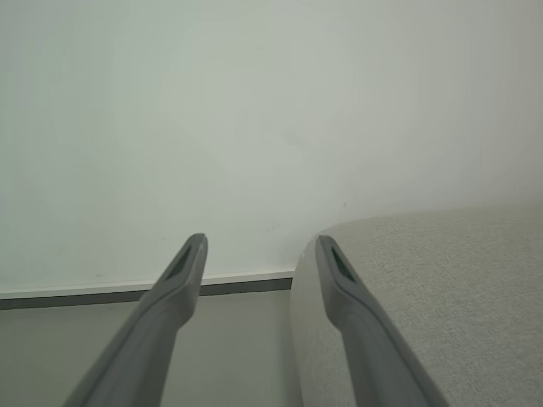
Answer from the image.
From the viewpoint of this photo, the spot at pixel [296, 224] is 0.728 meters away.
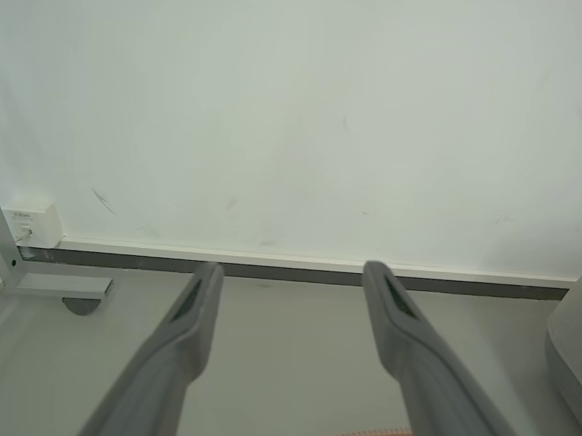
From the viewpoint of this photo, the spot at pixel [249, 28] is 0.570 meters away.
